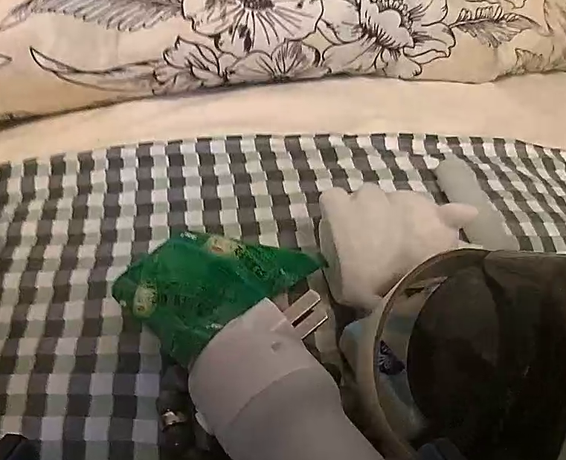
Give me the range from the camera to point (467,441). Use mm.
116 mm
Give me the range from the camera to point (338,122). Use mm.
325 mm
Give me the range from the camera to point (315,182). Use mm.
267 mm
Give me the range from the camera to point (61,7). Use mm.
279 mm
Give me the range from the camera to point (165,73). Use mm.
323 mm
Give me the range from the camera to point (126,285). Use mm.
187 mm
